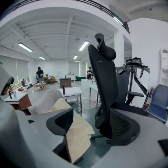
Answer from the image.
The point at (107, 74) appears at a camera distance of 32 centimetres.
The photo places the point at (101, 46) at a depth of 25 centimetres.
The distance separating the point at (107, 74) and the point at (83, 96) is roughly 226 centimetres.
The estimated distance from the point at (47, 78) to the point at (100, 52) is 616 centimetres.
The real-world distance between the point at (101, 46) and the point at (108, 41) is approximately 270 centimetres.
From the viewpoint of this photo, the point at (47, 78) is 487 centimetres away.
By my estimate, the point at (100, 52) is 29 centimetres from the camera.
